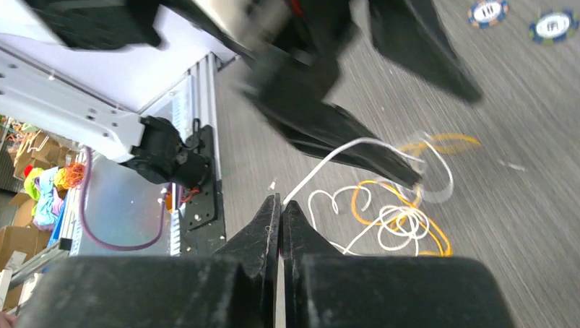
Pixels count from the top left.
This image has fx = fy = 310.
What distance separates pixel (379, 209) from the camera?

Approx. 36.1cm.

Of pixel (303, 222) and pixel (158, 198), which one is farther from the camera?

Pixel (158, 198).

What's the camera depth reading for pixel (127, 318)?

Approx. 3.0cm.

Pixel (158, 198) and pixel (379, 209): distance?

Approx. 45.2cm.

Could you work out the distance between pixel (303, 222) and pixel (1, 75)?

Approx. 40.1cm.

